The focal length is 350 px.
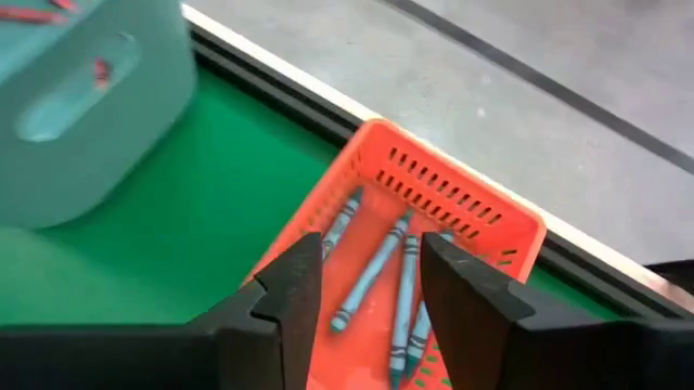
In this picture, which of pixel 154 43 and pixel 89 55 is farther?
pixel 154 43

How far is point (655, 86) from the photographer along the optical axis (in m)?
1.437

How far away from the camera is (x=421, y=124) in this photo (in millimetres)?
1244

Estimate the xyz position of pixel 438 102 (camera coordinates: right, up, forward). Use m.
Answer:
(0.343, 0.327, 1.286)

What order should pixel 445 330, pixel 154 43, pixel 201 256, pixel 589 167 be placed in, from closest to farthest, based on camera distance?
pixel 445 330
pixel 154 43
pixel 201 256
pixel 589 167

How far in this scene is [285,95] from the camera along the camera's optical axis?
24.5 centimetres

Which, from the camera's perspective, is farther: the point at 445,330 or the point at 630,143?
the point at 630,143

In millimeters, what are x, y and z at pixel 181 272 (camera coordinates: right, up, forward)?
(-99, -49, 213)

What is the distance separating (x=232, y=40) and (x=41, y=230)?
0.579 ft

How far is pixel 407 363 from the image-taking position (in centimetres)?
20.0

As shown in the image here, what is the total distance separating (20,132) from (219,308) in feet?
0.441

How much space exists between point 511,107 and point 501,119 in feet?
0.243

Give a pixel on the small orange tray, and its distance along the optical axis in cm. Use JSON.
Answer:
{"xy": [435, 195], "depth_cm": 21.5}

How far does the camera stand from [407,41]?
137.4 centimetres

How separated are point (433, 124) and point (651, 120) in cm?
89.9

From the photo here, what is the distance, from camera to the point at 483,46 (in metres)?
1.413

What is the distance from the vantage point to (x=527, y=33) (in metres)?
1.471

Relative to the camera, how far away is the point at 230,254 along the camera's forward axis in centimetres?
22.0
